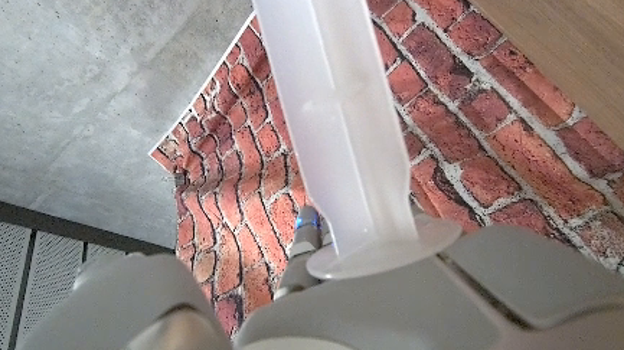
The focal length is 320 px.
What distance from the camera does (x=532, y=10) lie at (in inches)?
18.82

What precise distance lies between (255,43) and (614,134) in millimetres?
753

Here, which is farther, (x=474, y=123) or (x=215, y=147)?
(x=215, y=147)

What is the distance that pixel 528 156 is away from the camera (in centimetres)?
51.6

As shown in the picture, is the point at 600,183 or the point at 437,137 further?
the point at 437,137

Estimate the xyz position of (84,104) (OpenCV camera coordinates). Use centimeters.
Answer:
(-72.2, -20.5, 97.0)

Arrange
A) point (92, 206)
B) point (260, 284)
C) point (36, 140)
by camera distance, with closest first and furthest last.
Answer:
point (260, 284) → point (36, 140) → point (92, 206)

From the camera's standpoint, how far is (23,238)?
3.735 ft

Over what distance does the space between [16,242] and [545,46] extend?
1619mm

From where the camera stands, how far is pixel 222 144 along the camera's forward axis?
0.986m

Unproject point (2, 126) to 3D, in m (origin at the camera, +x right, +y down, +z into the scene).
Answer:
(-0.963, -0.140, 0.928)

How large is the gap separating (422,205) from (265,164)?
43.5cm

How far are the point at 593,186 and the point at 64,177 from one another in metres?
1.481

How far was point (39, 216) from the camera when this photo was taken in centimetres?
121.4

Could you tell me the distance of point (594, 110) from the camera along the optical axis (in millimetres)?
466

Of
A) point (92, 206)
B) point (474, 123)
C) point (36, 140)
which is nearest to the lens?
point (474, 123)

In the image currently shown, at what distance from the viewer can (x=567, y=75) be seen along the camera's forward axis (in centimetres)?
48.2

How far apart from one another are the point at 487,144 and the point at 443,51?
8.83 inches

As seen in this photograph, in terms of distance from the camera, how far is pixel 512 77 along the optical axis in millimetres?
588

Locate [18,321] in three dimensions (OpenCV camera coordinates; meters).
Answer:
(-1.008, 0.462, 0.994)

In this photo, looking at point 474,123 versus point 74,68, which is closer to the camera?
point 474,123

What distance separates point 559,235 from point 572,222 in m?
0.023

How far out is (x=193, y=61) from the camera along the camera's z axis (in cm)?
98.2
